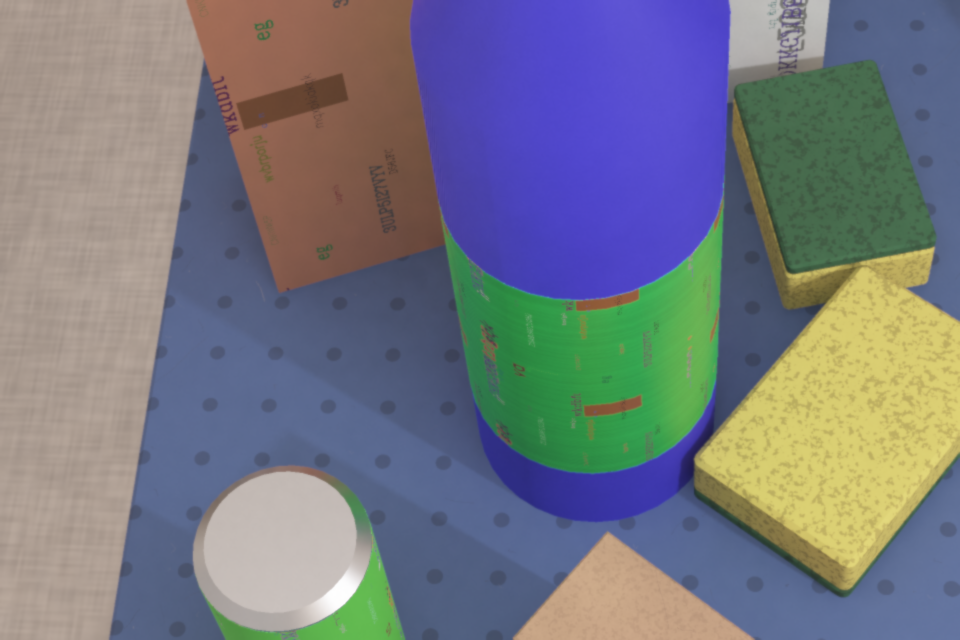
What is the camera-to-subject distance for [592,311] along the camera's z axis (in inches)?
23.77

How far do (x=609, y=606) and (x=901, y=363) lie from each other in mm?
158

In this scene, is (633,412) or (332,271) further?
(332,271)

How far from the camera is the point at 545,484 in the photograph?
713mm

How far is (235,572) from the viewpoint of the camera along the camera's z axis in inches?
23.03

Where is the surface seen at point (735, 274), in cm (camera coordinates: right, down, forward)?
(9.9, -1.8, 78.0)

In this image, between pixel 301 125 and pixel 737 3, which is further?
pixel 737 3

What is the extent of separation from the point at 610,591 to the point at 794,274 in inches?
6.65

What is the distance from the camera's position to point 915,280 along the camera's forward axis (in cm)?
76.5

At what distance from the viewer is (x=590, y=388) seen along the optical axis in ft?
2.115

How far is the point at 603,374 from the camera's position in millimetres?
637

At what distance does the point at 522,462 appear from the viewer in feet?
2.324

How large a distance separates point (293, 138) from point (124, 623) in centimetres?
18.4

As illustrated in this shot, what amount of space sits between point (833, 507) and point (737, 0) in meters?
0.200

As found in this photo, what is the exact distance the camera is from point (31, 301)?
181.5 cm

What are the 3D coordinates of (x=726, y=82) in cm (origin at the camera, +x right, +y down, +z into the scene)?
(6.9, -6.6, 56.3)

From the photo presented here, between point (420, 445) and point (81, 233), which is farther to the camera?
point (81, 233)

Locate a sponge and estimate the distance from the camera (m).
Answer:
[842, 433], 0.709 m
